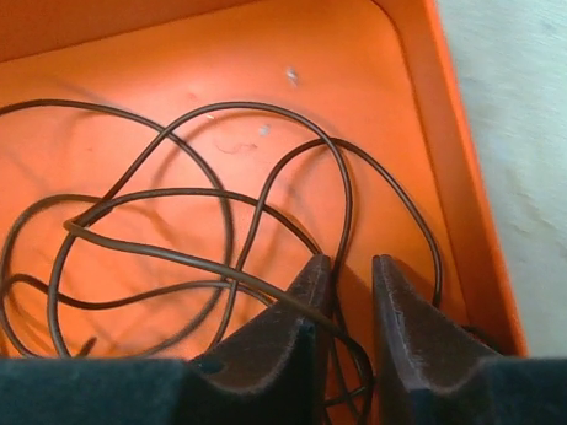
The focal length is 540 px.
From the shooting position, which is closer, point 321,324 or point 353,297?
point 321,324

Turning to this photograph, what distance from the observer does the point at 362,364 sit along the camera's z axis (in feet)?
0.49

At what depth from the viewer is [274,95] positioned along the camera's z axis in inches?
6.25

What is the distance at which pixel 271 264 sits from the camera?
157mm

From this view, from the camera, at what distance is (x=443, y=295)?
0.15 meters

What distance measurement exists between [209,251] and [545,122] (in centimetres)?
10.6

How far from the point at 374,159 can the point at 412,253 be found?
30 mm

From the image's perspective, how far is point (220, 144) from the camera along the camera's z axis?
0.16 meters

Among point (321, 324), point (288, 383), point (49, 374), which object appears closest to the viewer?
point (49, 374)

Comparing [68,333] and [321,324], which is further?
[68,333]

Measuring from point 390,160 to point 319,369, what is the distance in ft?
0.24

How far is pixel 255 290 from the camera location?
0.15m

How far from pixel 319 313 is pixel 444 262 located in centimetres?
6.2

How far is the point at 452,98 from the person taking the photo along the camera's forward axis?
4.56 inches

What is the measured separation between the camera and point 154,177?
0.16m

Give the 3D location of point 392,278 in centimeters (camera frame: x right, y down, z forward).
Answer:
(2.5, 1.5, 11.8)

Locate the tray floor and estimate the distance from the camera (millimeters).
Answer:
(385,91), 154 millimeters

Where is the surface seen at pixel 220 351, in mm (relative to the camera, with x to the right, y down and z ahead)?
(-9, 21, 83)
